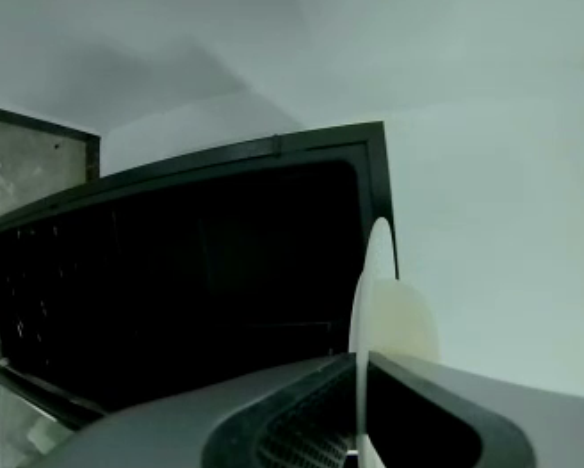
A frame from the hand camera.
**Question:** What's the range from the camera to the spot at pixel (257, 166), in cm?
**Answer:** About 28 cm.

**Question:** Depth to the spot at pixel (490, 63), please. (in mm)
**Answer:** About 514 mm.

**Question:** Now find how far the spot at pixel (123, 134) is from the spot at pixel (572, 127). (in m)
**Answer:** About 1.47 m.

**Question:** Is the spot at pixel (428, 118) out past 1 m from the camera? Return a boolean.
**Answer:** False

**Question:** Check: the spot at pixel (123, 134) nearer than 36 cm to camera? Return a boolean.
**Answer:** False

